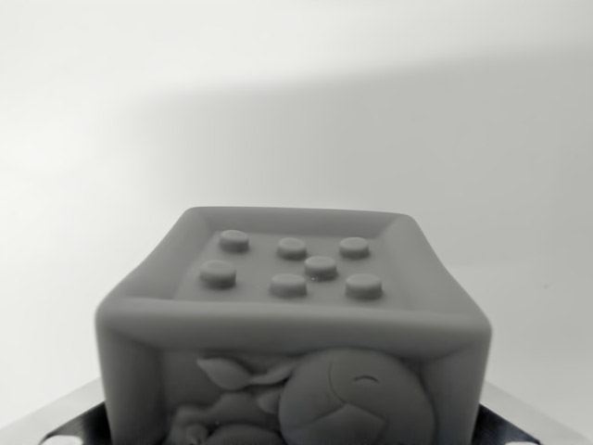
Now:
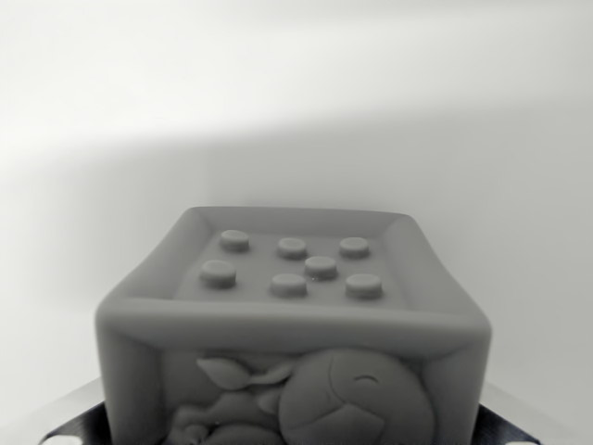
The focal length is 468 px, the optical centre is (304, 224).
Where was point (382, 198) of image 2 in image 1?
[356, 165]
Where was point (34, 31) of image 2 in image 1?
[121, 49]
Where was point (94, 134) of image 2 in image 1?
[159, 120]
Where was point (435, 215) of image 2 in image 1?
[393, 176]
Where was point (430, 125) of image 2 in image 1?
[388, 113]
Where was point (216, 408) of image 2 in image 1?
moved
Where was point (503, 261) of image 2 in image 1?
[441, 210]
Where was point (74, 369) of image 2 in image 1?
hidden
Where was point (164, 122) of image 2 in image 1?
[207, 111]
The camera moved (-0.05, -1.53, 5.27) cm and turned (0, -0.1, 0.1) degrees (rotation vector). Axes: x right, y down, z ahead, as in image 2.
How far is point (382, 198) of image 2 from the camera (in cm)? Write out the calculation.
Match in image 1: (356, 165)
Lens distortion: small
Corrected for the turn = (356, 165) rotated by (0, 0.1, -0.1) degrees = (357, 165)
Parallax in y = 165 − 198 = -33 px
Pixels from centre = 165 − 224 = -59 px
Depth = (focal length × move down − pixels from centre × move ahead) ÷ parallax = (468 × (-1.53) − (-59) × 5.27) ÷ (-33) = (-716.04 − (-310.93)) ÷ (-33) = -405.11 ÷ (-33) = 12.3 cm
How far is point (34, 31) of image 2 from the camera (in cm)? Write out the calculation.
Match in image 1: (121, 49)
Lens distortion: small
Corrected for the turn = (121, 49) rotated by (0, 0.1, -0.1) degrees = (122, 49)
Parallax in x = 122 − 34 = 88 px
Pixels from centre = 122 − 304 = -182 px
Depth = (focal length × move right − pixels from centre × move ahead) ÷ parallax = (468 × (-0.05) − (-182) × 5.27) ÷ 88 = (-23.4 − (-959.14)) ÷ 88 = 935.74 ÷ 88 = 10.6 cm
